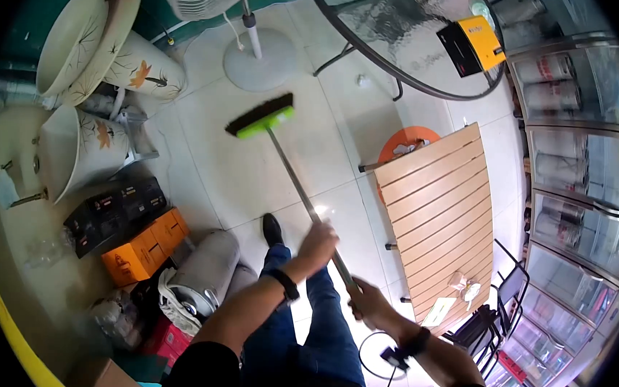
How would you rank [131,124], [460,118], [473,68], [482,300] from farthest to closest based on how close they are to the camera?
1. [460,118]
2. [482,300]
3. [131,124]
4. [473,68]

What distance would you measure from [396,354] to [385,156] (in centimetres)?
99.2

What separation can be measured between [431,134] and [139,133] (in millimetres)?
1679

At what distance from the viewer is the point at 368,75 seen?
104.9cm

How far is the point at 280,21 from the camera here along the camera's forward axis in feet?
3.060

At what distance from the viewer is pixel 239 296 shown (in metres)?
0.339

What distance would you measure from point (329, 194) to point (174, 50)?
1207mm

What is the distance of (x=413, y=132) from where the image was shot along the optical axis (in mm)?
1141

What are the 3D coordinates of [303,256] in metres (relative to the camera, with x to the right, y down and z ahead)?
(-0.013, 0.135, 0.463)

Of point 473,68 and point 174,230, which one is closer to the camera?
point 473,68

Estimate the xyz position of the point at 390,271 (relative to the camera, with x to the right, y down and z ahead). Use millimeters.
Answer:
(504, 491, 1277)

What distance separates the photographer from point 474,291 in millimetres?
891

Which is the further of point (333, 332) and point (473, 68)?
point (333, 332)

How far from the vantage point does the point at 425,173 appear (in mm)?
767

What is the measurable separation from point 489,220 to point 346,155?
0.845 metres

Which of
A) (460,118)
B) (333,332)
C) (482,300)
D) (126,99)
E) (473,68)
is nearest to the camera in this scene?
(473,68)

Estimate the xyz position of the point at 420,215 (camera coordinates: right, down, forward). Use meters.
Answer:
(0.430, 0.089, 0.790)

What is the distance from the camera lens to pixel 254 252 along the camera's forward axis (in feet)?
3.710

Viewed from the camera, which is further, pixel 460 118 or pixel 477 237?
pixel 460 118

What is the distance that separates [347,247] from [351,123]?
685mm

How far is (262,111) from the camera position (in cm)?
103.7

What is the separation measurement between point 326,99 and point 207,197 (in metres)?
0.797

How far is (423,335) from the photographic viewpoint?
312 millimetres
